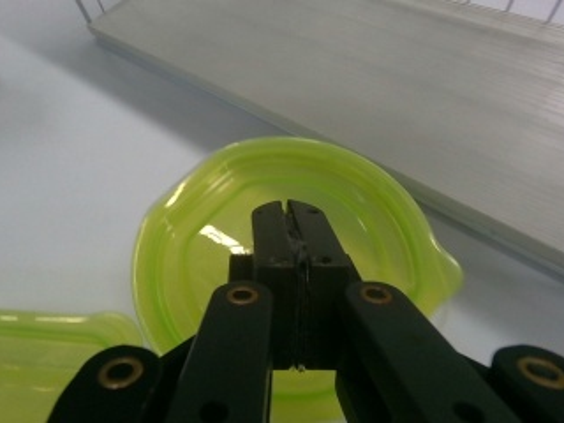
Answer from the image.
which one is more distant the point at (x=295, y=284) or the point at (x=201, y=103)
point at (x=201, y=103)
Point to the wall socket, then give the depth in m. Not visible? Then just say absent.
absent
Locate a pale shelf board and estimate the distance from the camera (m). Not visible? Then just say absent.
(x=427, y=97), 0.230 m
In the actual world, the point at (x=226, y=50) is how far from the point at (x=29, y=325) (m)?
0.216
